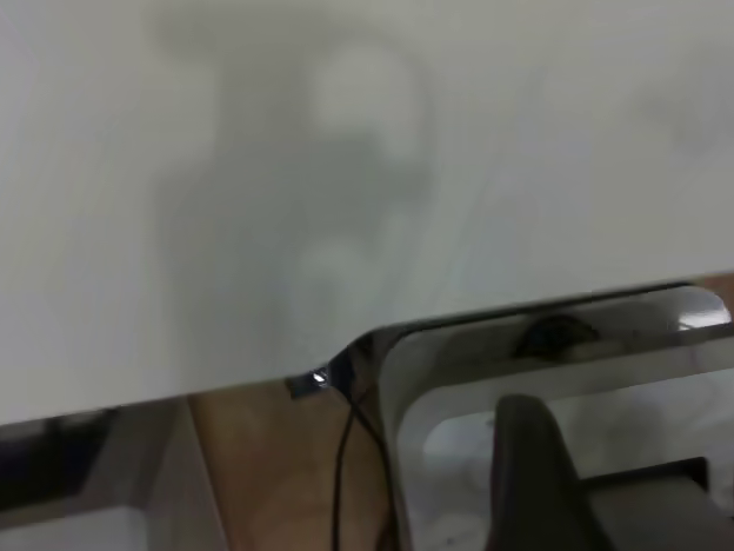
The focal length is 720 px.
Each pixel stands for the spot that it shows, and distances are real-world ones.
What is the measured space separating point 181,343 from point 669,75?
0.346 m

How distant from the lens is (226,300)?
1.498 feet

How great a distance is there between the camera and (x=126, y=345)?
0.459 meters

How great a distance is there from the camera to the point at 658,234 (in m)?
0.474

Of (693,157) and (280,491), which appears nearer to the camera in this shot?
(693,157)

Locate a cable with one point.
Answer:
[338,491]

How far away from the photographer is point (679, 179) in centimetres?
46.4

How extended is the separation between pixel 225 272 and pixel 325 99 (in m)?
0.123

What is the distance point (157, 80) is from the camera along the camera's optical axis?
1.357 feet

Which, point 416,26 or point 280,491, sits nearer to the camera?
point 416,26

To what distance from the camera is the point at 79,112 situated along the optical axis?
0.415m

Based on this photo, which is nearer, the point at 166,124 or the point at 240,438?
the point at 166,124

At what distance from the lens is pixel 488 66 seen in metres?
0.431

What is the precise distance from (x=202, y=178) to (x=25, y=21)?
123 mm

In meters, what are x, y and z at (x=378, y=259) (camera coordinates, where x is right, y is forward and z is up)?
(0.007, 0.459, 0.010)

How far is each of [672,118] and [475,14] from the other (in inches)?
5.54

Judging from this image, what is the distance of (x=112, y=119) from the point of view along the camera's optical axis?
417 millimetres

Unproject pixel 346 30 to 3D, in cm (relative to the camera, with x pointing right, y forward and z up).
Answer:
(-1.2, 41.6, 14.1)
